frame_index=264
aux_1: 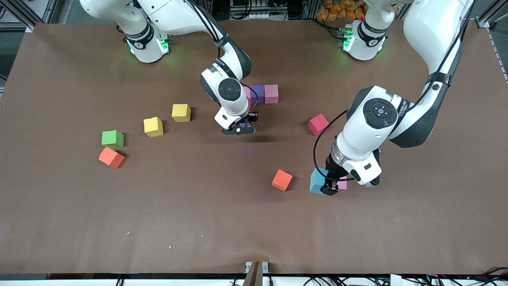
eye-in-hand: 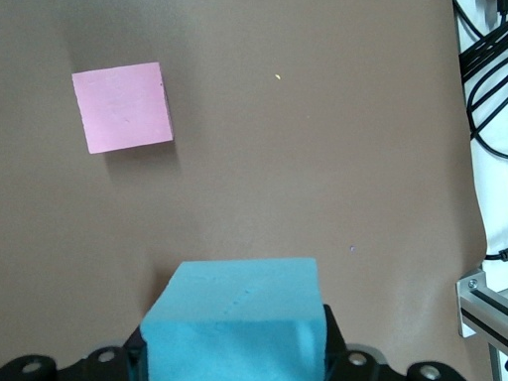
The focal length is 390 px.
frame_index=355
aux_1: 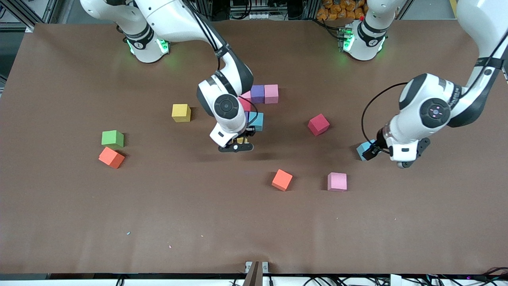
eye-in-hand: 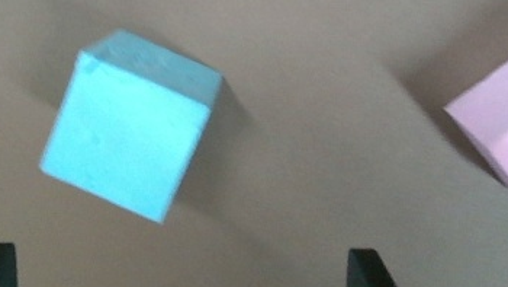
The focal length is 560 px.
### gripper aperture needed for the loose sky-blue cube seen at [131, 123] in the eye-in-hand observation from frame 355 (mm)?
60 millimeters

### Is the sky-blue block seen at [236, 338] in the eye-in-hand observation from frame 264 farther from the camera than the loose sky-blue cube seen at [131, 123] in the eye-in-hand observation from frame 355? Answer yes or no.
No

